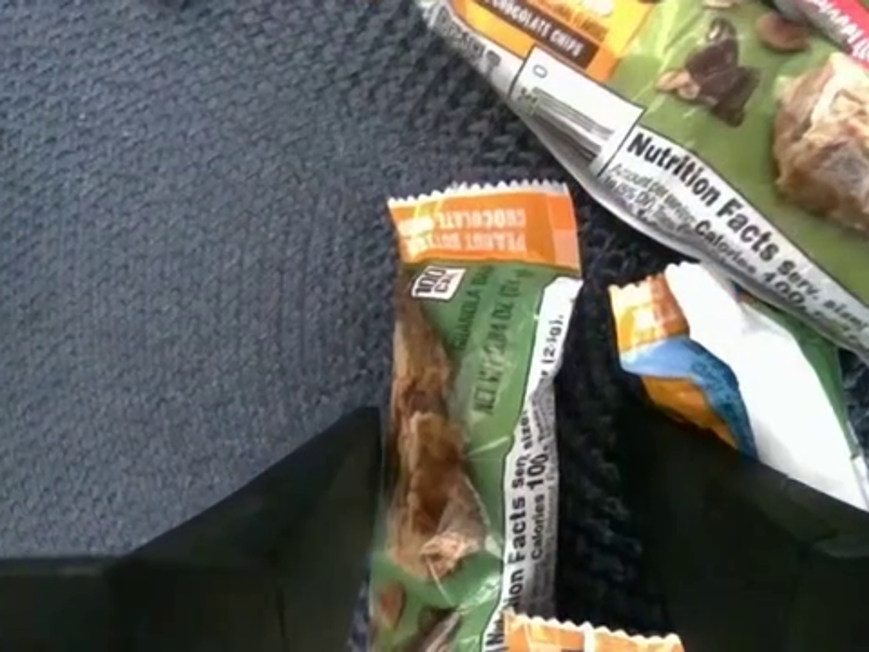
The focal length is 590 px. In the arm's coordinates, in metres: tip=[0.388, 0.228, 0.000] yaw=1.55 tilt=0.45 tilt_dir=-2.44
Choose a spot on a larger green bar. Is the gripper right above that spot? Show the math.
Larger green bar: at (764, 125)
Where the gripper would land: (499, 428)
Offset right in the picture ~ 0.040 m
Offset up in the picture ~ 0.047 m
Picture right, in the arm's axes = (cos(yaw), sin(yaw)) = (cos(1.55), sin(1.55)) = (0.021, 1.000)
Picture up, in the arm's axes = (-sin(yaw), cos(yaw)) = (-1.000, 0.021)
Move = offset right * picture right + offset up * picture up = 0.040 * (0.021, 1.000) + 0.047 * (-1.000, 0.021) = (-0.046, 0.041) m
Goal = tip + move = (0.388, 0.228) + (-0.046, 0.041) = (0.342, 0.269) m
Distance to move = sqrt((-0.046)**2 + 0.041**2) = 0.062 m
Lined up (within 0.02 m)? 0.062 >= 0.02, so no
